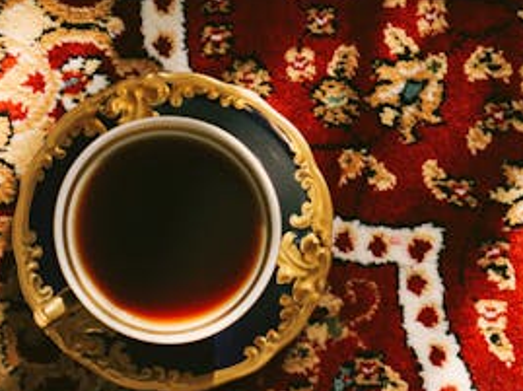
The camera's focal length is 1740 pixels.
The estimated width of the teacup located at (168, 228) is 99 millimeters.
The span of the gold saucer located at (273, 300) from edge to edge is 141 millimeters.
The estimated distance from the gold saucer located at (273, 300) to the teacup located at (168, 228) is 56 millimeters.
